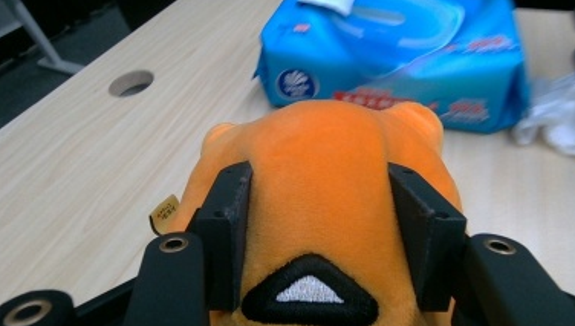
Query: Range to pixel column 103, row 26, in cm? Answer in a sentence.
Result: The camera sees pixel column 103, row 26 at a depth of 212.3 centimetres.
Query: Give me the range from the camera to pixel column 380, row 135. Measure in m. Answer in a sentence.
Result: Looking through the camera, pixel column 380, row 135 is about 0.107 metres away.
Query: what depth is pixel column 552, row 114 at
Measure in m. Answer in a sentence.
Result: The camera sees pixel column 552, row 114 at a depth of 0.238 metres.
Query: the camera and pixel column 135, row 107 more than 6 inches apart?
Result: Yes.
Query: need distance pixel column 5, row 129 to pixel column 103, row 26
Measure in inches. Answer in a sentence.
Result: The segment joining pixel column 5, row 129 and pixel column 103, row 26 has a length of 85.7 inches.
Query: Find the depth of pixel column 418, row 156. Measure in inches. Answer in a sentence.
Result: The depth of pixel column 418, row 156 is 4.6 inches.
